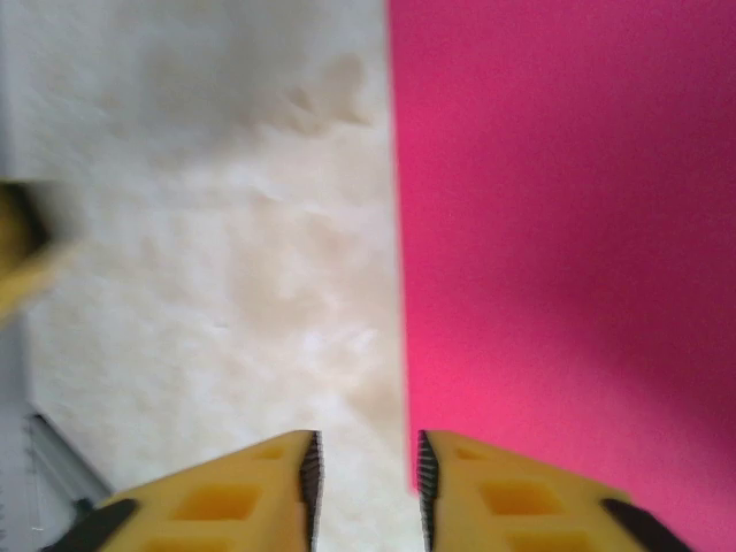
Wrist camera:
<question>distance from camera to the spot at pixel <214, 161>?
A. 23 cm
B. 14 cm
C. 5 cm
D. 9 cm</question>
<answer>A.</answer>
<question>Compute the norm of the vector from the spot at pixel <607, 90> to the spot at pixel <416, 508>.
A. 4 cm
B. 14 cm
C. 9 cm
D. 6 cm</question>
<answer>B.</answer>
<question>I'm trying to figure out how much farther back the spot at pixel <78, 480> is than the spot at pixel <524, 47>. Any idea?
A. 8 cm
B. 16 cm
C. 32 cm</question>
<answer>C.</answer>
